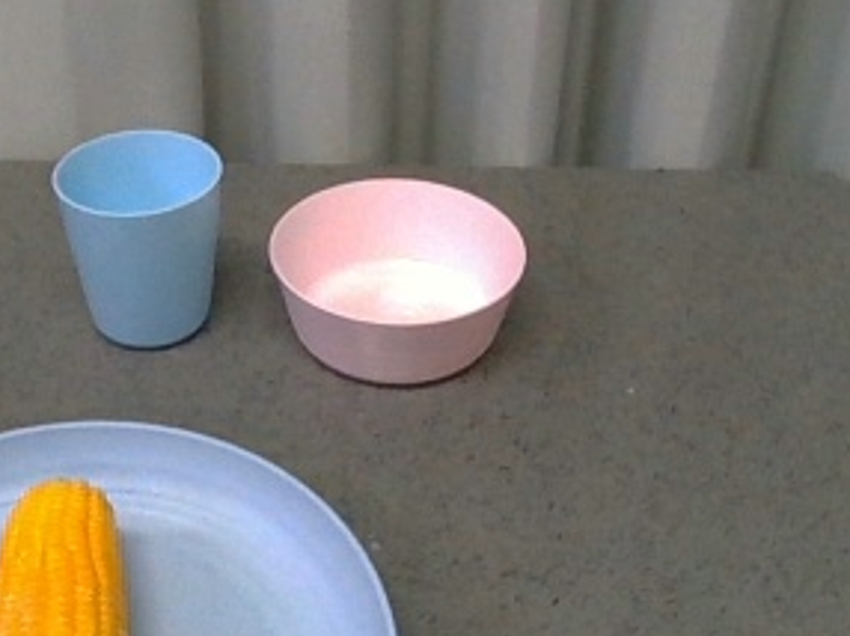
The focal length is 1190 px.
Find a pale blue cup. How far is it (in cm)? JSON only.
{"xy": [141, 233], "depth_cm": 51.8}
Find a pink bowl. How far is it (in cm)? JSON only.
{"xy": [393, 277], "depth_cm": 60.8}
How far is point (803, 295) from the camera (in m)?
0.595
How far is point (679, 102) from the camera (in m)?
0.699
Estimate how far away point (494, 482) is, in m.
0.484
